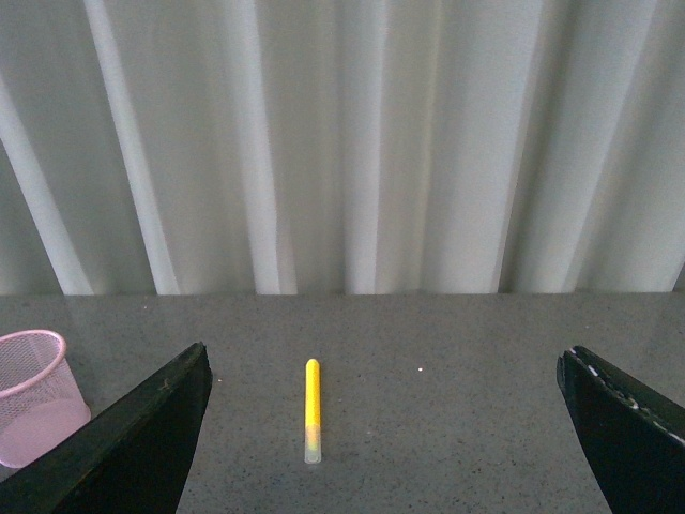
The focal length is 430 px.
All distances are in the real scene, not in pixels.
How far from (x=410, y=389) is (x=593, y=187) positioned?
13.79 inches

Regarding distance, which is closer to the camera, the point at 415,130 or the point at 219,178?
the point at 415,130

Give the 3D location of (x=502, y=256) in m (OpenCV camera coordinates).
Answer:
(0.231, -0.008, 0.617)

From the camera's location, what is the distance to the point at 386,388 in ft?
1.544

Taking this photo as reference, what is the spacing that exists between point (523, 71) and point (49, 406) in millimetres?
585

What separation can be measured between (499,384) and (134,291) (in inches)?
22.90

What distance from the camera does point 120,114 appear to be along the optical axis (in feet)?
1.662

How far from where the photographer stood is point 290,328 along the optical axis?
574 millimetres

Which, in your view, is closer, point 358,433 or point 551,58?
point 358,433

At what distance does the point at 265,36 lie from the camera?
47.7 centimetres

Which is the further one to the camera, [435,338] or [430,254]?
[430,254]

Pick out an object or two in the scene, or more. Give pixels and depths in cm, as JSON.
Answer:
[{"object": "cup", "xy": [32, 393], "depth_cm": 35.6}]

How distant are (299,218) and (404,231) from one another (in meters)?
0.153

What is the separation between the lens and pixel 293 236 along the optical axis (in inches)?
24.43

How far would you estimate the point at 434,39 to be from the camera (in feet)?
1.669

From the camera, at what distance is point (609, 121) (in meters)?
0.505

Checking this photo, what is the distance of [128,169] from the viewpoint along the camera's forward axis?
54.8cm

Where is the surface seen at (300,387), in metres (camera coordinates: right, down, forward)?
(-0.048, 0.139, 0.475)
